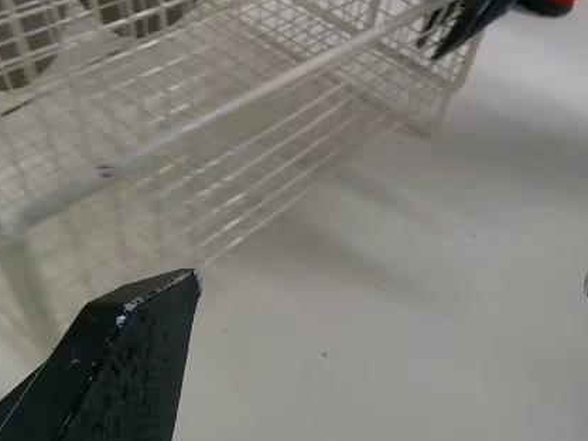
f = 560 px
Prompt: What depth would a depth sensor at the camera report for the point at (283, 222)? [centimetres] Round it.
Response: approximately 25 centimetres

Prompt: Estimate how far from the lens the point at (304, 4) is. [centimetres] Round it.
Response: approximately 37 centimetres

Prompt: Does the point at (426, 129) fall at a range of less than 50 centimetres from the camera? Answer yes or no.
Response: yes

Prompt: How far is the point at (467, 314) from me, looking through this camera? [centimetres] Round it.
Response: approximately 23 centimetres

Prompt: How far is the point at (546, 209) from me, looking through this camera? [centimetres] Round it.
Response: approximately 28 centimetres

